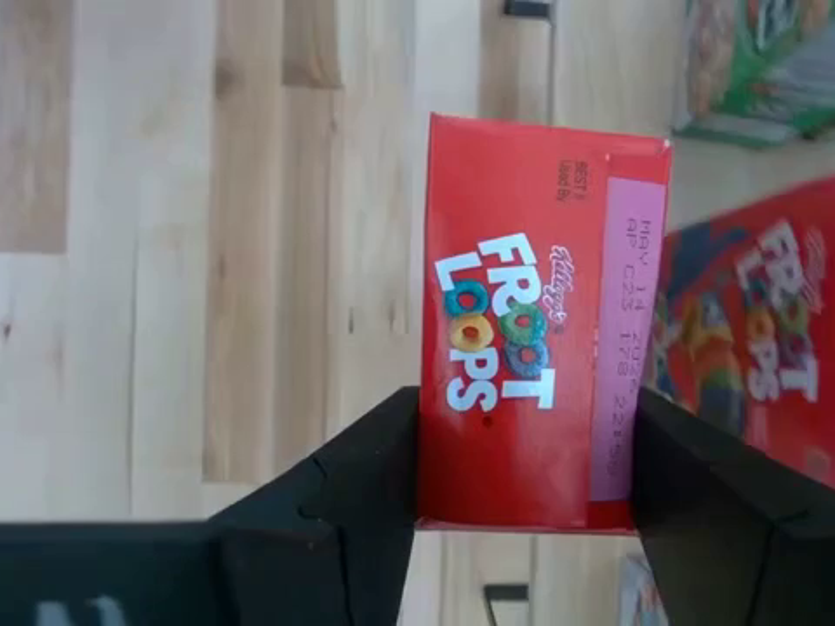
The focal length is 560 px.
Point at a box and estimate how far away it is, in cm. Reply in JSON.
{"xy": [547, 193], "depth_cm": 9.0}
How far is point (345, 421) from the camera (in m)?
0.374
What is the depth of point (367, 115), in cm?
37.9
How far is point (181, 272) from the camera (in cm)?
36.4
